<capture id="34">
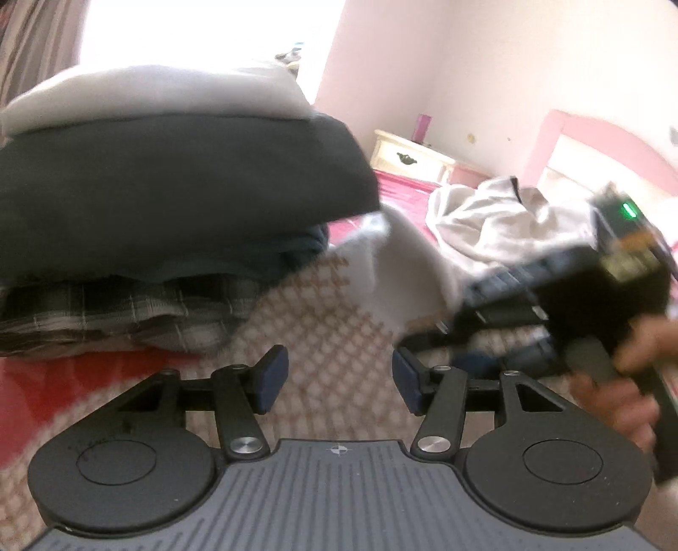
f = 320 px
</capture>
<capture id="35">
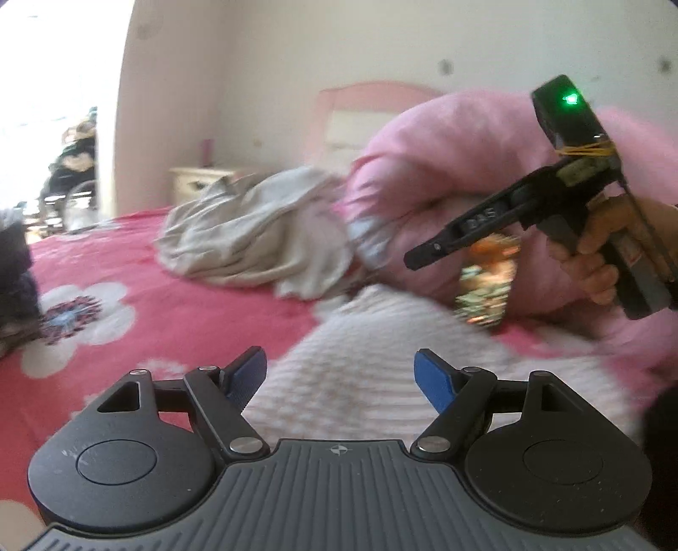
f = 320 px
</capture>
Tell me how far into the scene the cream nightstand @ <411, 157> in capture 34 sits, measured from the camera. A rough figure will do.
Around 1434 millimetres
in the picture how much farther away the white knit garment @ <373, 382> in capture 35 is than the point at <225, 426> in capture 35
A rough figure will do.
Around 152 millimetres
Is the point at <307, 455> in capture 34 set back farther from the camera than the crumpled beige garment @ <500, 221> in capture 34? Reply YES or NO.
NO
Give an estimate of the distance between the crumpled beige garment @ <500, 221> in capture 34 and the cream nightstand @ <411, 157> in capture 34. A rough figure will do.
Around 1074 millimetres
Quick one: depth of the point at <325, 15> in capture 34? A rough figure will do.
Around 1274 millimetres
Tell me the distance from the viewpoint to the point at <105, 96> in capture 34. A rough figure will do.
Around 111 millimetres
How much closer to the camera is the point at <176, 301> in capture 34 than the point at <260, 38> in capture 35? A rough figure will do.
1279 millimetres
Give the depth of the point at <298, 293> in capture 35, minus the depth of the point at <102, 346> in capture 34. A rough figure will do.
321 millimetres
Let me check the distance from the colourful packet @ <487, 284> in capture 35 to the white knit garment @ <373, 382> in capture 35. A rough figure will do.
Around 316 millimetres
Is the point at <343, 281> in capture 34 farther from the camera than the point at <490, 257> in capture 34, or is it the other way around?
The point at <490, 257> in capture 34
